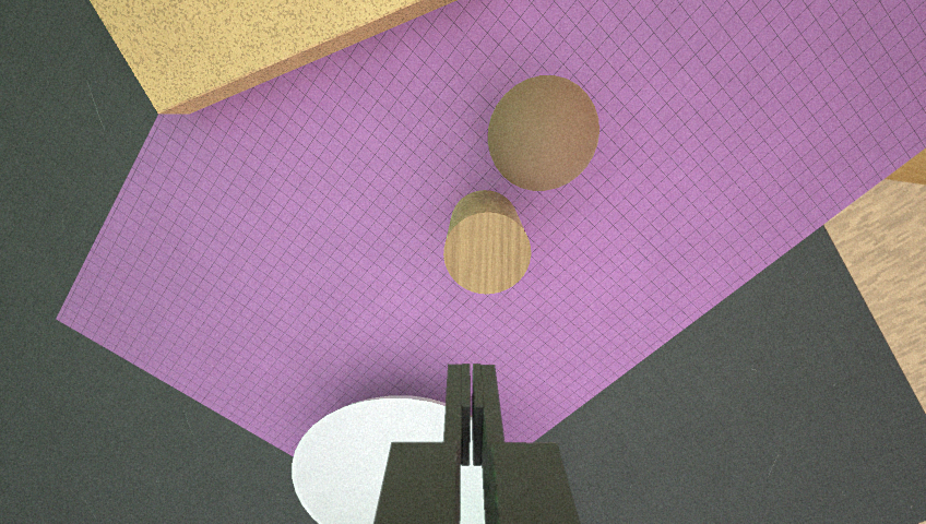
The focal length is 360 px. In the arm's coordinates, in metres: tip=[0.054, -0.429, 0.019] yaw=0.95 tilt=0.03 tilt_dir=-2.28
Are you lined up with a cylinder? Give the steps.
Cylinder: pixel (486, 243)
Where the gripper would land: (472, 277)
Gap right in the picture ≈ 0.007 m
Gap up in the picture ≈ 0.018 m
Picture right, in the arm's axes = (cos(yaw), sin(yaw)) = (cos(0.95), sin(0.95)) = (0.582, 0.813)
Picture up, in the arm's axes = (-sin(yaw), cos(yaw)) = (-0.813, 0.582)
Move = gap right · picture right + gap up · picture up = 0.007 · (0.582, 0.813) + 0.018 · (-0.813, 0.582) = (-0.011, 0.016) m
Goal = tip + move = (0.054, -0.429) + (-0.011, 0.016) = (0.043, -0.413) m
Distance to move = √((-0.011)² + 0.016²) = 0.019 m
Lined up (within 0.02 m)? 0.019 < 0.02, so yes
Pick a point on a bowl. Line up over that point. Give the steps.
Bowl: pixel (359, 453)
Where the gripper would land: (472, 277)
Gap right in the picture ≈ -0.094 m
Gap up in the picture ≈ -0.195 m
Picture right, in the arm's axes = (cos(yaw), sin(yaw)) = (cos(0.95), sin(0.95)) = (0.582, 0.813)
Picture up, in the arm's axes = (-sin(yaw), cos(yaw)) = (-0.813, 0.582)
Move = gap right · picture right + gap up · picture up = -0.094 · (0.582, 0.813) + (-0.195) · (-0.813, 0.582) = (0.104, -0.190) m
Goal = tip + move = (0.054, -0.429) + (0.104, -0.190) = (0.158, -0.619) m
Distance to move = √(0.104² + (-0.190)²) = 0.217 m
Lined up already (within 0.02 m)? 0.217 ≥ 0.02, so no
